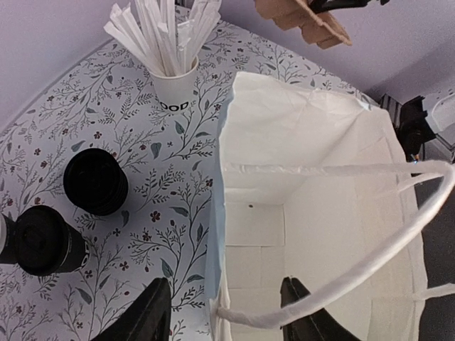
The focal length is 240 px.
Ignoring sideways offset, the coffee near x=95, y=181 is ahead of the fingertips along the tool axis by 0.22 m.
The straight-line distance between the gripper tips and the cup near x=50, y=248 is 0.24 m.
With the gripper as reference, the coffee near x=95, y=181 sits to the left.
